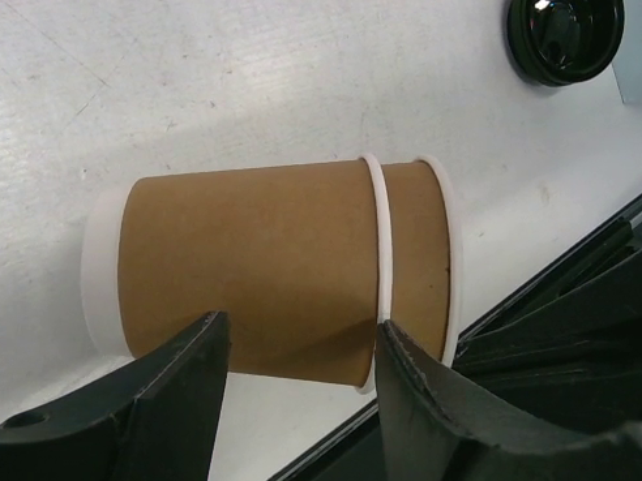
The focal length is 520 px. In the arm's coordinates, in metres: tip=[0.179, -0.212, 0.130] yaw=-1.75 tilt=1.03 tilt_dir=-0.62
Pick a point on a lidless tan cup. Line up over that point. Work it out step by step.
Lidless tan cup: at (312, 253)
Where the gripper would land: (296, 327)
Offset right in the image ≈ 0.002 m
Offset up in the image ≈ 0.022 m
Image right, in the arm's axes = (cos(yaw), sin(yaw)) = (cos(-1.75), sin(-1.75)) = (-0.178, -0.984)
Image up, in the arm's axes = (-sin(yaw), cos(yaw)) = (0.984, -0.178)
Move = offset right × image right + offset up × image up = 0.002 × (-0.178, -0.984) + 0.022 × (0.984, -0.178) = (0.021, -0.006) m
Goal = tip + move = (0.179, -0.212) + (0.021, -0.006) = (0.200, -0.218) m
Length of the move = √(0.021² + (-0.006)²) = 0.022 m
Lined up already (within 0.02 m)? 0.022 ≥ 0.02, so no
